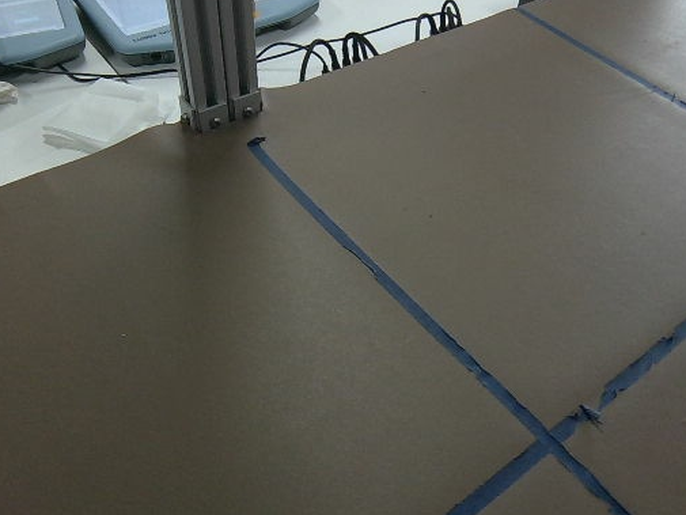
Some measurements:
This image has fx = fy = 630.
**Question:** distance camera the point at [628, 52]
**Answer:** About 70.1cm.

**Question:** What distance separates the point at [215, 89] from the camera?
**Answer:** 53.5cm, roughly.

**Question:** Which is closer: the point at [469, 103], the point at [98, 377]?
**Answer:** The point at [98, 377] is closer to the camera.

